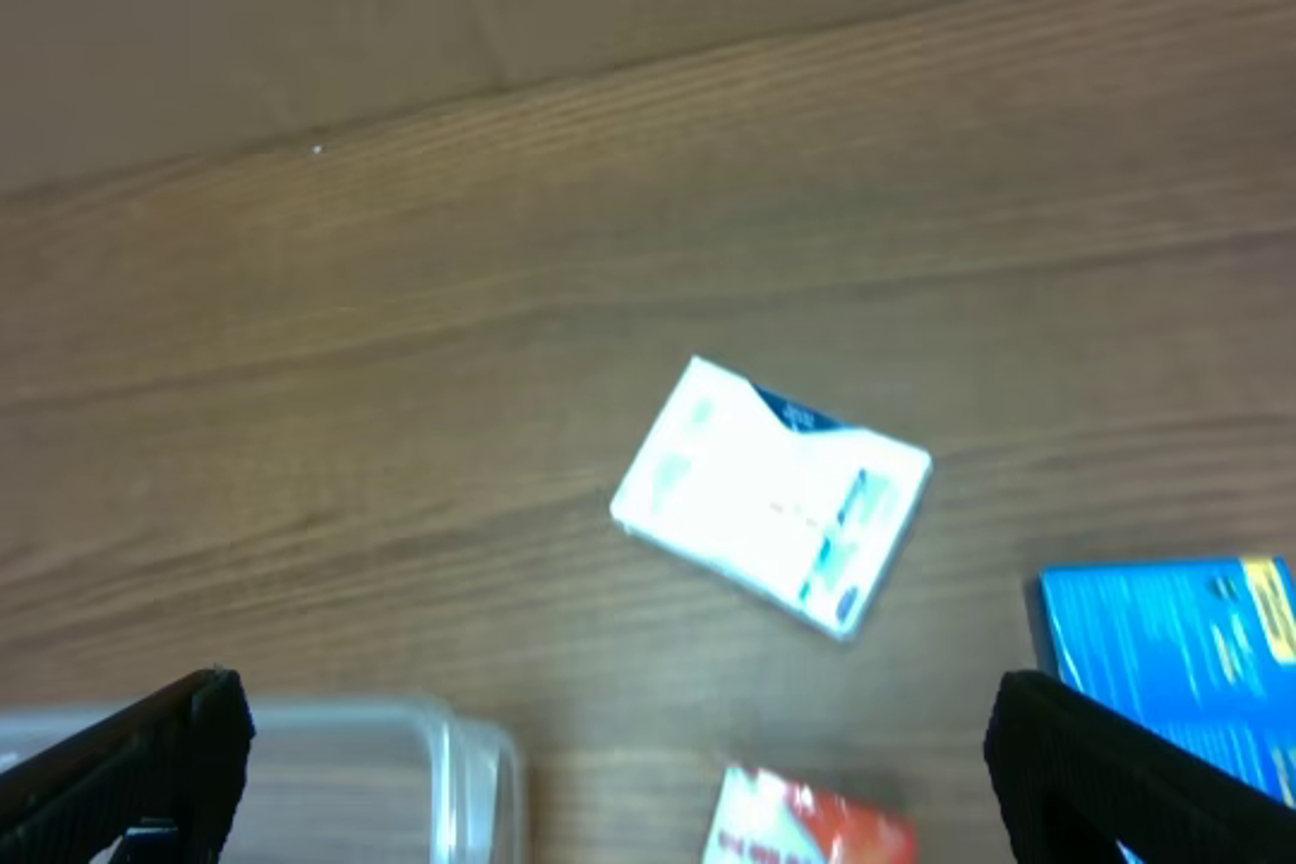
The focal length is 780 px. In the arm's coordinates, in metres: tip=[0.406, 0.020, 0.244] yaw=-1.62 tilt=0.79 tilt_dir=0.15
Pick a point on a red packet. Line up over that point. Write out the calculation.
Red packet: pixel (788, 824)
Spot straight below the gripper: (726, 711)
Offset right in the picture ≈ 0.022 m
Offset up in the picture ≈ -0.039 m
Picture right, in the arm's axes = (cos(yaw), sin(yaw)) = (cos(-1.62), sin(-1.62)) = (-0.049, -0.999)
Picture up, in the arm's axes = (-sin(yaw), cos(yaw)) = (0.999, -0.049)
Move = offset right × picture right + offset up × picture up = 0.022 × (-0.049, -0.999) + (-0.039) × (0.999, -0.049) = (-0.040, -0.020) m
Goal = tip + move = (0.406, 0.020) + (-0.040, -0.020) = (0.366, 0.000) m
Length of the move = √((-0.040)² + (-0.020)²) = 0.045 m
Lined up already (within 0.02 m)? 0.045 ≥ 0.02, so no
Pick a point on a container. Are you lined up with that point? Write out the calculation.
Container: pixel (382, 778)
Spot straight below the gripper: (726, 711)
Offset right in the picture ≈ -0.156 m
Offset up in the picture ≈ -0.030 m
Picture right, in the arm's axes = (cos(yaw), sin(yaw)) = (cos(-1.62), sin(-1.62)) = (-0.049, -0.999)
Picture up, in the arm's axes = (-sin(yaw), cos(yaw)) = (0.999, -0.049)
Move = offset right × picture right + offset up × picture up = -0.156 × (-0.049, -0.999) + (-0.030) × (0.999, -0.049) = (-0.022, 0.157) m
Goal = tip + move = (0.406, 0.020) + (-0.022, 0.157) = (0.384, 0.177) m
Length of the move = √((-0.022)² + 0.157²) = 0.159 m
Lined up (within 0.02 m)? 0.159 ≥ 0.02, so no
